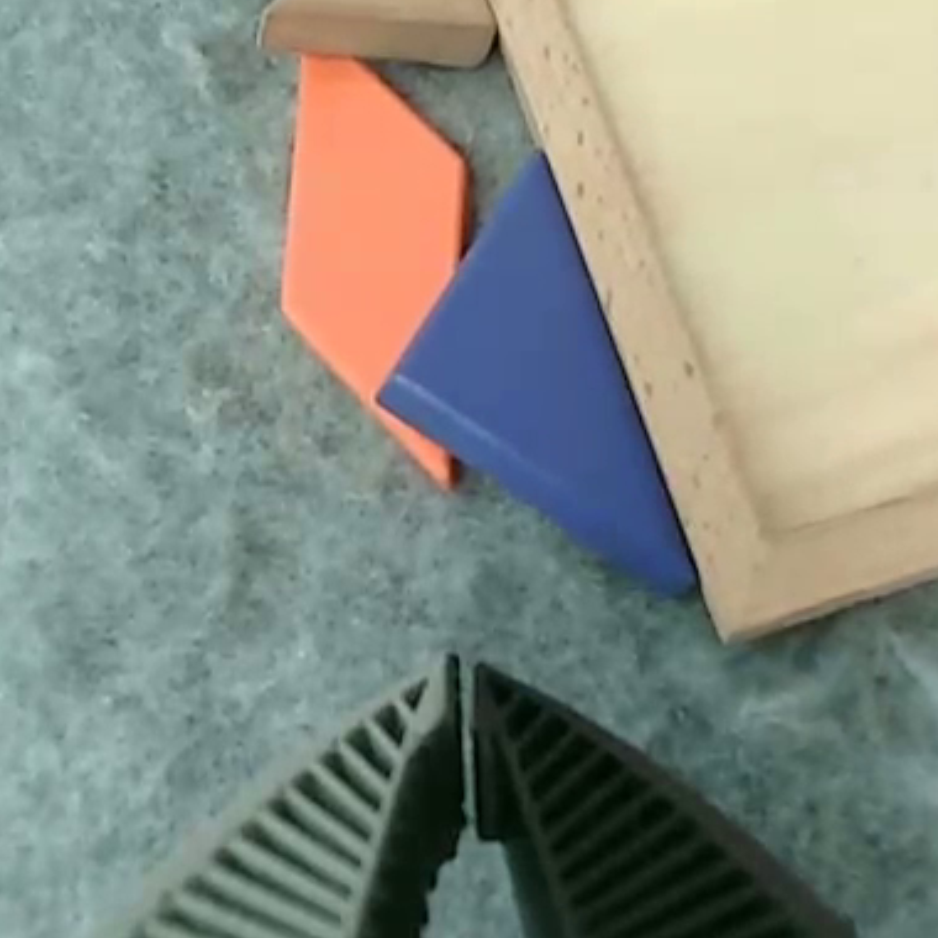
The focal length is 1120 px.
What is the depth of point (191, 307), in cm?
14.9
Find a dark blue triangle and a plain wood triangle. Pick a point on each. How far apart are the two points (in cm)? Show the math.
Dark blue triangle: pixel (531, 376), depth ≈ 13.6 cm
Plain wood triangle: pixel (383, 6), depth ≈ 15.2 cm
Gap across the image ≈ 5.6 cm
Depth gap = 15.2 - 13.6 = 1.6 cm
Straight-line distance = sqrt(gap across the image^2 + depth gap^2) = sqrt(5.6^2 + 1.6^2) = 5.8 cm
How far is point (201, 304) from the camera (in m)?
0.149
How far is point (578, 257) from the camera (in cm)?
14.0
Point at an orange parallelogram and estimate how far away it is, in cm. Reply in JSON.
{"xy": [369, 238], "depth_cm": 14.9}
